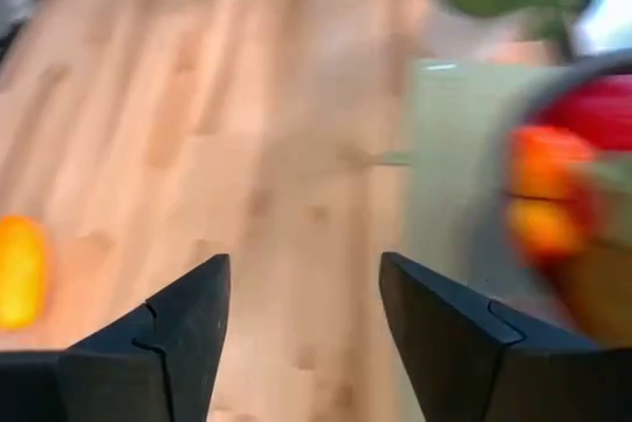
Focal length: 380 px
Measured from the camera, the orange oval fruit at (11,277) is 348 mm away.
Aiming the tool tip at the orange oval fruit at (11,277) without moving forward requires 256 mm to the left and 125 mm down.
